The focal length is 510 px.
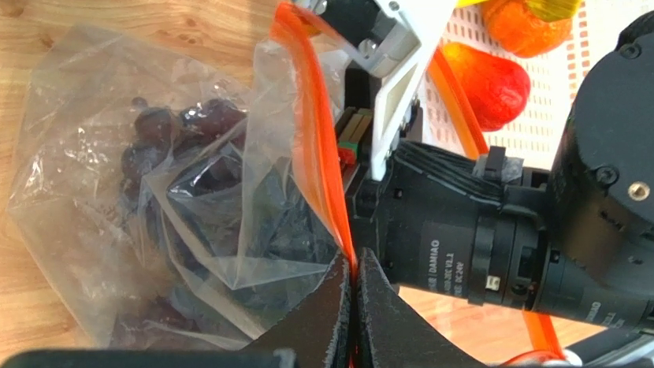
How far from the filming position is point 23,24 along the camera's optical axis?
0.262 m

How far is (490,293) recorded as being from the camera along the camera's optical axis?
0.600 feet

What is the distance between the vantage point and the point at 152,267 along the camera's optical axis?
264 millimetres

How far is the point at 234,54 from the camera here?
0.326 metres

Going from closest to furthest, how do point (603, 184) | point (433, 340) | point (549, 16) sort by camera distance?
point (433, 340) < point (603, 184) < point (549, 16)

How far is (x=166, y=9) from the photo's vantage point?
0.998 feet

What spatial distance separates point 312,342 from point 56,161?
22.4 centimetres

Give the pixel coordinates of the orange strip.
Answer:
(314, 131)

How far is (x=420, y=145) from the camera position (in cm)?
19.5

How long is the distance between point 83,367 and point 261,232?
0.483 ft

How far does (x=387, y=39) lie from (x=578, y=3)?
27.9 centimetres

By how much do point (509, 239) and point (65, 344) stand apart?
0.220 m

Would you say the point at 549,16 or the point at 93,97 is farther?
the point at 549,16

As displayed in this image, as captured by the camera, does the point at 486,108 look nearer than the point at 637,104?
No

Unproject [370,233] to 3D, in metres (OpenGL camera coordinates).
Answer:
(0.015, -0.017, -0.175)

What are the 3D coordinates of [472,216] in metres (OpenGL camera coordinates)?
(0.052, -0.011, -0.179)

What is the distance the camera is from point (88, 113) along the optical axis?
27.0 centimetres

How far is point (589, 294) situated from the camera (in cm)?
16.6
